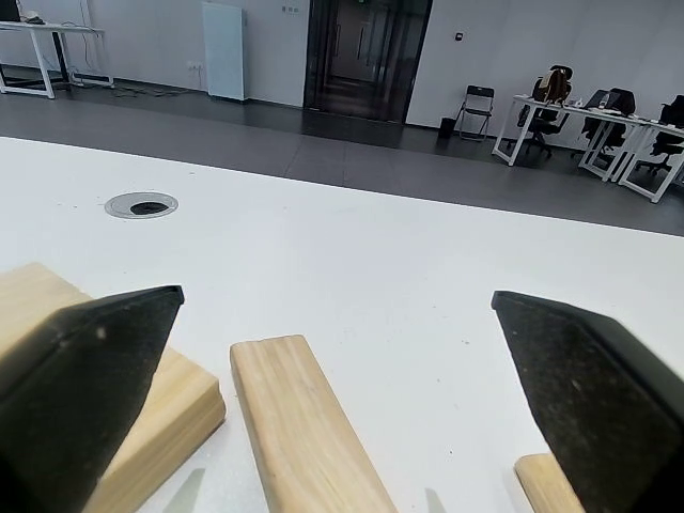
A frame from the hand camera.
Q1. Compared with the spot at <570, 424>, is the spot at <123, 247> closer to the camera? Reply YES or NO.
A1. NO

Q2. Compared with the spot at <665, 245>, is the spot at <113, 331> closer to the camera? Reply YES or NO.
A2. YES

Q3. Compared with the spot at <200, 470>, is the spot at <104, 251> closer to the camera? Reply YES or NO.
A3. NO

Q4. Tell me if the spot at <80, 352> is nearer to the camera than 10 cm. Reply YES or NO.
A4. YES

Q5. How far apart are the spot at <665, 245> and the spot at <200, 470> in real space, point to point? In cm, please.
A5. Around 58.9 cm

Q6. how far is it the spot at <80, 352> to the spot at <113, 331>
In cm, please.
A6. Around 1.0 cm

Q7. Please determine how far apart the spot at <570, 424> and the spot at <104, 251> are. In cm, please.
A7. Around 29.1 cm

